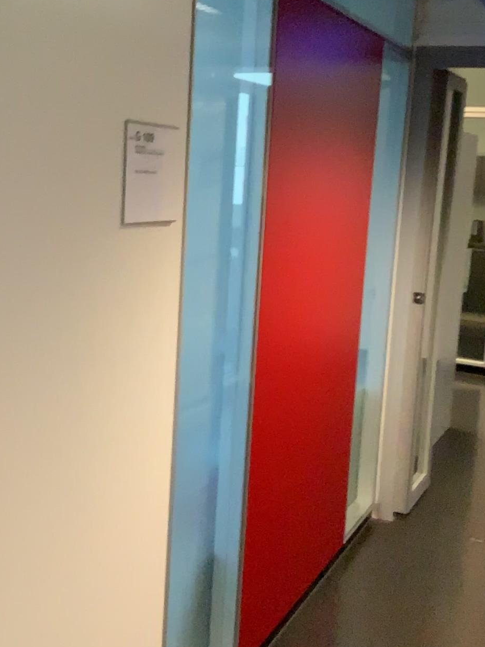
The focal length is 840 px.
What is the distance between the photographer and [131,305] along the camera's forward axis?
1817mm

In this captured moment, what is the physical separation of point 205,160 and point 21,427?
3.56 feet

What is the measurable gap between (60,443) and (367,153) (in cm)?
184

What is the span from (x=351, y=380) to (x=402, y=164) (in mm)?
1087

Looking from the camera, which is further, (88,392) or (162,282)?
(162,282)

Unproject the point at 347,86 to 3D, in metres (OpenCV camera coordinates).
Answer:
(0.36, -0.81, 2.82)

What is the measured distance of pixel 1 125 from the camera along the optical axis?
136 cm

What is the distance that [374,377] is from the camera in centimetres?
373

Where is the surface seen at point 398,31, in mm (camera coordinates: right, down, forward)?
(686, -1283, 3628)

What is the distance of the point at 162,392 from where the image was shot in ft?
6.52

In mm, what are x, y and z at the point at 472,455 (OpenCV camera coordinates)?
(1333, 762, 4877)

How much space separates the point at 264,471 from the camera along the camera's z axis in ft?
8.80

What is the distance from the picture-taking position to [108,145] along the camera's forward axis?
5.42 feet

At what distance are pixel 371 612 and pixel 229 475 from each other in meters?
0.98

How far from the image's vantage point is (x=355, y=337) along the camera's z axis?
11.0ft

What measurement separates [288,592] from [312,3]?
202 cm

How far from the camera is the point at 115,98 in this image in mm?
1656

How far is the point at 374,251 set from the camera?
3669mm

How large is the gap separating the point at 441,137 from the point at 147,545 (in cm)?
276
